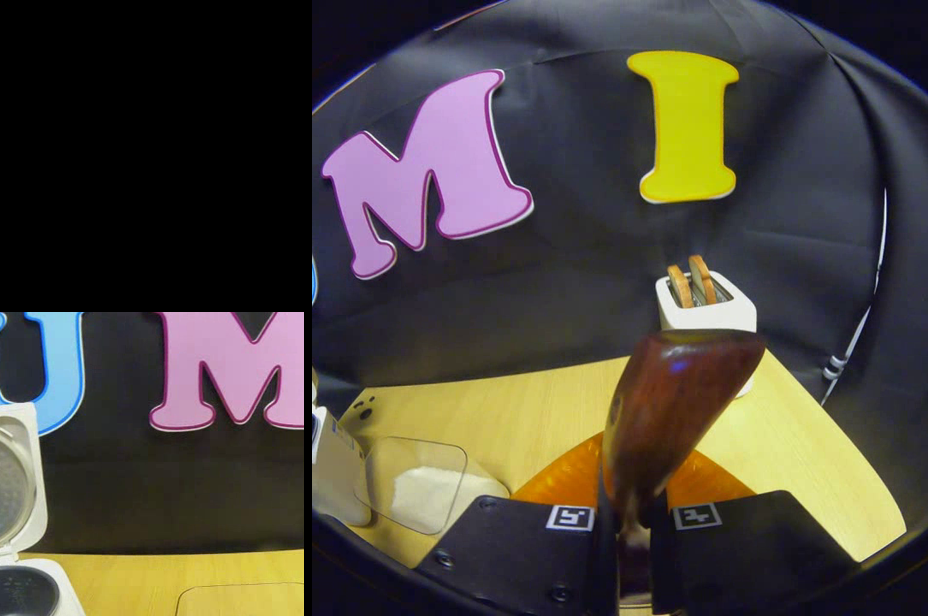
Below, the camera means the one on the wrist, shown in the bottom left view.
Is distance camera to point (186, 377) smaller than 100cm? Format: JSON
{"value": true}
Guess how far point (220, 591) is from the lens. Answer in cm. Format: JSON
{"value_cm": 38.1}
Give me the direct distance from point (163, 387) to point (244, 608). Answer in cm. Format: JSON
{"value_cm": 42.9}
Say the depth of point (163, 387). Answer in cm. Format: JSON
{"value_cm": 53.1}
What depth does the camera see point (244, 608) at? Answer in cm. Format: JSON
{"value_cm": 38.2}
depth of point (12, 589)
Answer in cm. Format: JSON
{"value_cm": 41.3}
